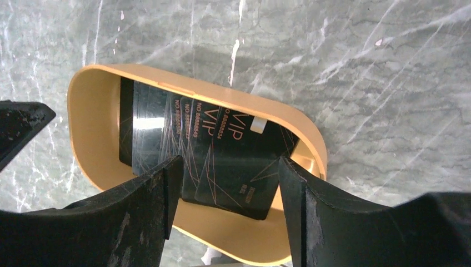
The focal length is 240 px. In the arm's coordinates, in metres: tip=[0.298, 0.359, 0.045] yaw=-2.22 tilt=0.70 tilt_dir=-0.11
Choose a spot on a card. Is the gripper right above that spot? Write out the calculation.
Card: pixel (250, 142)
Spot straight below the gripper: (243, 152)
Gap right in the image ≈ 0.005 m
Gap up in the image ≈ 0.008 m
Image right, in the arm's axes = (cos(yaw), sin(yaw)) = (cos(-2.22), sin(-2.22)) = (-0.605, -0.797)
Image up, in the arm's axes = (-sin(yaw), cos(yaw)) = (0.797, -0.605)
Move = gap right * image right + gap up * image up = 0.005 * (-0.605, -0.797) + 0.008 * (0.797, -0.605) = (0.003, -0.009) m
Goal = tip + move = (0.298, 0.359) + (0.003, -0.009) = (0.301, 0.350) m
Length of the move = sqrt(0.003^2 + (-0.009)^2) = 0.009 m
Lined up (within 0.02 m)? 0.009 < 0.02, so yes
